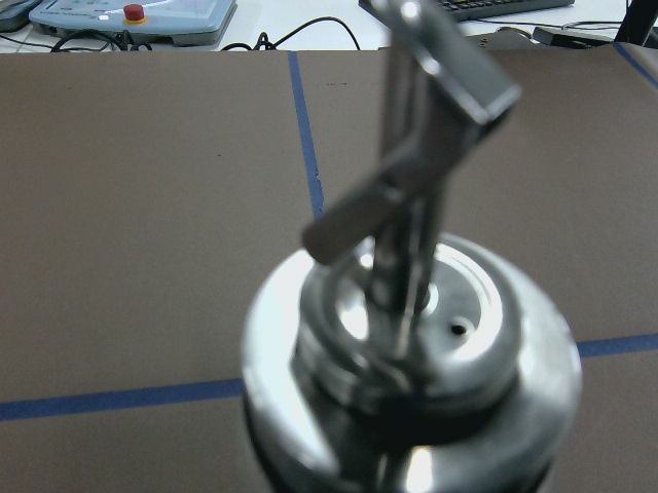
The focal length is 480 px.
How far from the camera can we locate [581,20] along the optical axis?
944 millimetres

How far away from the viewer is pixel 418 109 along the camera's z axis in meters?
0.118

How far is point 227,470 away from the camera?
0.220 metres

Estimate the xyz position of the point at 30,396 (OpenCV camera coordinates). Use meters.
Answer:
(-0.151, 0.077, 0.238)

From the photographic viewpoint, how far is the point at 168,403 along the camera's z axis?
0.241m

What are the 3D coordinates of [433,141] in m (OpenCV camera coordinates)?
(0.026, -0.026, 0.119)

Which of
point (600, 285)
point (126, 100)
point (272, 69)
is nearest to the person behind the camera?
point (600, 285)

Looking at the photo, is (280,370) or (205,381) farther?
(205,381)

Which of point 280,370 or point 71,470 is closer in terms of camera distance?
point 280,370

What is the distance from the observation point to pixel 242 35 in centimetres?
78.8

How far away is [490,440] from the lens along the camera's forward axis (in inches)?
6.77

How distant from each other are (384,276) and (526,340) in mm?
71

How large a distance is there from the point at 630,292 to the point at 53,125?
463 millimetres

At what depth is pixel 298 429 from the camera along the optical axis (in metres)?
0.175

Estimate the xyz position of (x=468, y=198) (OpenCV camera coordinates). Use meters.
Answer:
(0.108, -0.036, 0.371)

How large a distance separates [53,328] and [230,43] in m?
0.617

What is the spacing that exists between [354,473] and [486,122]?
0.410ft

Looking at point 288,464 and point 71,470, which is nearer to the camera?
point 288,464

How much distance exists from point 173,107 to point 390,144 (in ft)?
1.172

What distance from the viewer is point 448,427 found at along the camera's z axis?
0.169 meters

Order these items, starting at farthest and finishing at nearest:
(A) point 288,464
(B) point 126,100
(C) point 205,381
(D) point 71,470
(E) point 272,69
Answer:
(E) point 272,69
(B) point 126,100
(C) point 205,381
(D) point 71,470
(A) point 288,464

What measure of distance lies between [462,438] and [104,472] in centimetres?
16.1

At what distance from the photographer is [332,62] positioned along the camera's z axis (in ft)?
1.709
